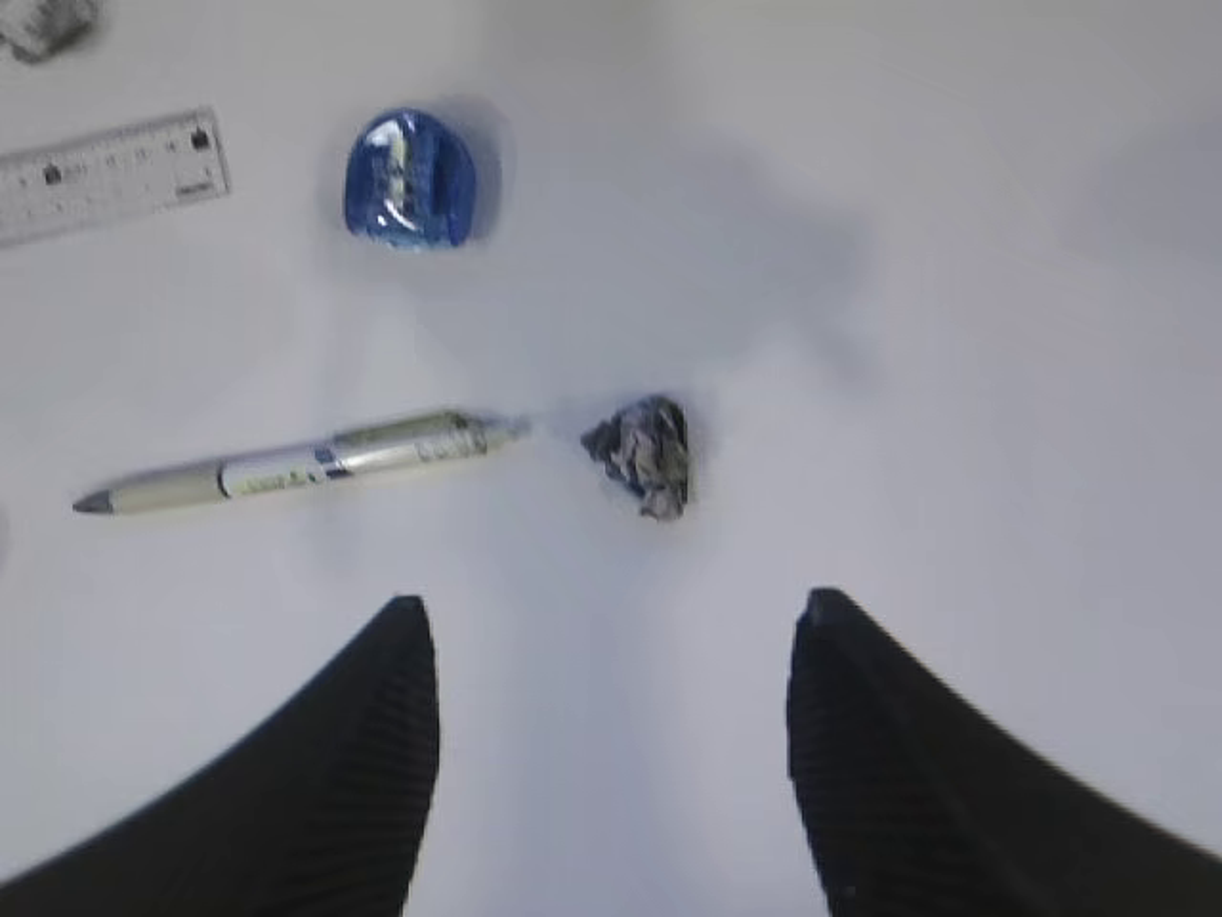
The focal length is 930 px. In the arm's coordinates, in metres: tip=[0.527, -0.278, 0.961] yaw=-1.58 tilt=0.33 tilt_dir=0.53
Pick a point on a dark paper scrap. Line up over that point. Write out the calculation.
Dark paper scrap: pixel (642, 451)
Going straight down, the gripper lands at: (687, 436)
Gap right in the picture ≈ -0.012 m
Gap up in the picture ≈ -0.003 m
Picture right, in the arm's axes = (cos(yaw), sin(yaw)) = (cos(-1.58), sin(-1.58)) = (-0.009, -1.000)
Picture up, in the arm's axes = (-sin(yaw), cos(yaw)) = (1.000, -0.009)
Move = gap right * picture right + gap up * picture up = -0.012 * (-0.009, -1.000) + (-0.003) * (1.000, -0.009) = (-0.003, 0.012) m
New position = tip + move = (0.527, -0.278) + (-0.003, 0.012) = (0.524, -0.266) m
Distance to move = sqrt((-0.003)^2 + 0.012^2) = 0.012 m
Lined up already (within 0.02 m)? 0.012 < 0.02, so yes
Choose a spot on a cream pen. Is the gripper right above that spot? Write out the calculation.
Cream pen: pixel (304, 465)
Going straight down, the gripper lands at: (687, 436)
Gap right in the picture ≈ -0.119 m
Gap up in the picture ≈ -0.012 m
Picture right, in the arm's axes = (cos(yaw), sin(yaw)) = (cos(-1.58), sin(-1.58)) = (-0.009, -1.000)
Picture up, in the arm's axes = (-sin(yaw), cos(yaw)) = (1.000, -0.009)
Move = gap right * picture right + gap up * picture up = -0.119 * (-0.009, -1.000) + (-0.012) * (1.000, -0.009) = (-0.011, 0.119) m
New position = tip + move = (0.527, -0.278) + (-0.011, 0.119) = (0.516, -0.159) m
Distance to move = sqrt((-0.011)^2 + 0.119^2) = 0.120 m
Lined up (within 0.02 m)? 0.120 >= 0.02, so no
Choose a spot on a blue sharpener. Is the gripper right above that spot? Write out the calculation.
Blue sharpener: pixel (407, 180)
Going straight down, the gripper lands at: (687, 436)
Gap right in the picture ≈ -0.083 m
Gap up in the picture ≈ 0.074 m
Picture right, in the arm's axes = (cos(yaw), sin(yaw)) = (cos(-1.58), sin(-1.58)) = (-0.009, -1.000)
Picture up, in the arm's axes = (-sin(yaw), cos(yaw)) = (1.000, -0.009)
Move = gap right * picture right + gap up * picture up = -0.083 * (-0.009, -1.000) + 0.074 * (1.000, -0.009) = (0.075, 0.082) m
New position = tip + move = (0.527, -0.278) + (0.075, 0.082) = (0.602, -0.196) m
Distance to move = sqrt(0.075^2 + 0.082^2) = 0.111 m
Lined up (within 0.02 m)? 0.111 >= 0.02, so no
